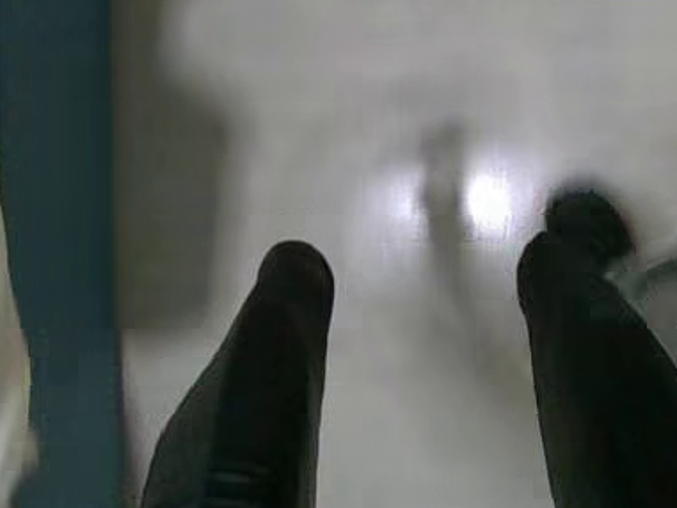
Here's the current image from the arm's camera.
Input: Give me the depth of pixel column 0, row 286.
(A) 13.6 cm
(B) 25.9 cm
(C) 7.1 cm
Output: (B)
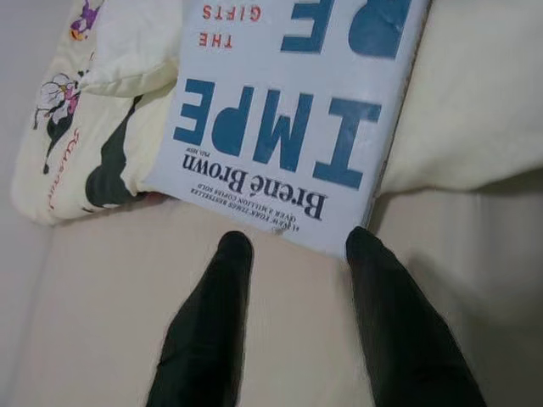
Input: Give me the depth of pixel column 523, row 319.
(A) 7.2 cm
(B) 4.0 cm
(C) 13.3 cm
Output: (C)
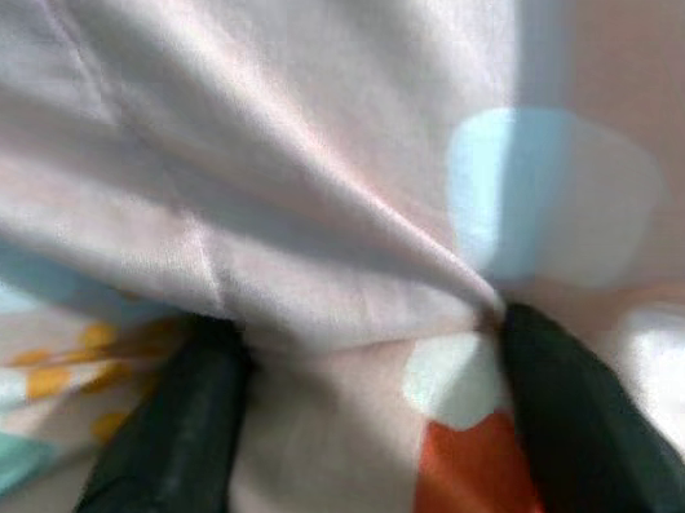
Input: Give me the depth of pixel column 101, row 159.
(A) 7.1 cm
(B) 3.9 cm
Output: (A)
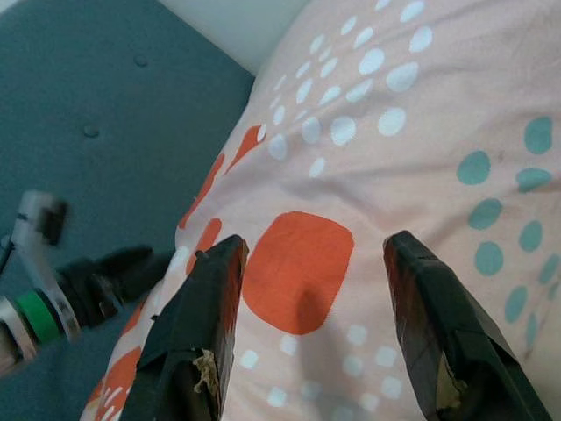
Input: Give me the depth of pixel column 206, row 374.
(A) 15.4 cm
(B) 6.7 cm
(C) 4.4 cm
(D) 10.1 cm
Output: (B)
